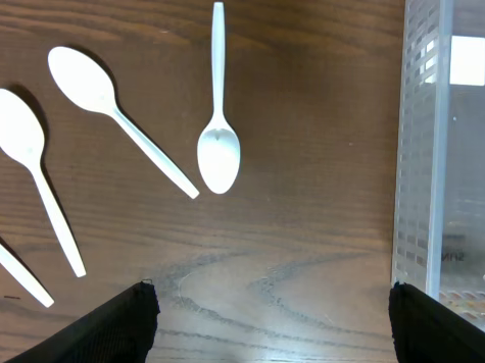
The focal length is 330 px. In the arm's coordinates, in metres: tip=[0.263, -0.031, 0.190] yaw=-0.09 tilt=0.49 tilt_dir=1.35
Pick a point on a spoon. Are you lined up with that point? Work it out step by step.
Spoon: pixel (85, 83)
Where the gripper would land: (252, 228)
Offset right in the image ≈ -0.147 m
Offset up in the image ≈ 0.125 m
Image right, in the arm's axes = (cos(yaw), sin(yaw)) = (cos(-0.09), sin(-0.09)) = (0.996, -0.090)
Image up, in the arm's axes = (-sin(yaw), cos(yaw)) = (0.090, 0.996)
Move = offset right × image right + offset up × image up = -0.147 × (0.996, -0.090) + 0.125 × (0.090, 0.996) = (-0.135, 0.138) m
New position = tip + move = (0.263, -0.031) + (-0.135, 0.138) = (0.128, 0.107) m
Length of the move = √((-0.135)² + 0.138²) = 0.193 m
Lined up (within 0.02 m)? 0.193 ≥ 0.02, so no
